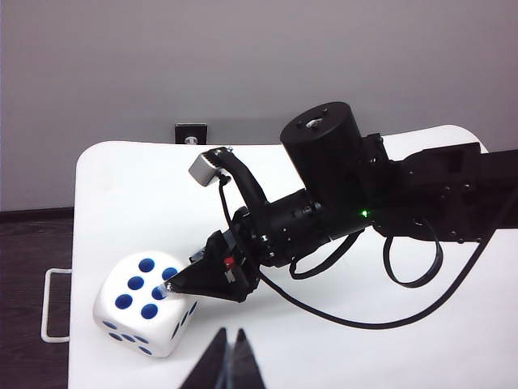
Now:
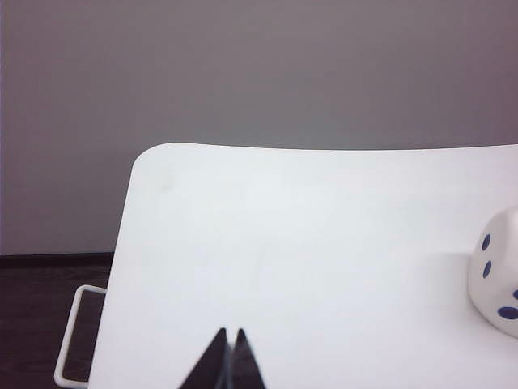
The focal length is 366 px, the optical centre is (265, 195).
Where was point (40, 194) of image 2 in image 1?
out of view
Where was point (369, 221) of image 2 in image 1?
hidden
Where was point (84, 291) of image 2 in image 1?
[52, 273]
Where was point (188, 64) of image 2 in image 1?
[111, 42]
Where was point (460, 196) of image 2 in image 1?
hidden
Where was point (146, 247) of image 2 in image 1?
[96, 239]
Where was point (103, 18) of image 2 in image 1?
[23, 0]
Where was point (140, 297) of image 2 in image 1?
[97, 278]
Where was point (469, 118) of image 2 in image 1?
[367, 89]
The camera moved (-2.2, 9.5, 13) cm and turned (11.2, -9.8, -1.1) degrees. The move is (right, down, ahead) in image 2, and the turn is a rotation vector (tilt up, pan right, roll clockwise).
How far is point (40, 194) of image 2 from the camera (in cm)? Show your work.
Same point in image 1: out of view, so can't triangulate
Depth by eye ≈ 93.1 cm
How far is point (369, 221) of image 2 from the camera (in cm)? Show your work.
Same point in image 1: hidden, so can't triangulate
Depth by eye ≈ 39.0 cm
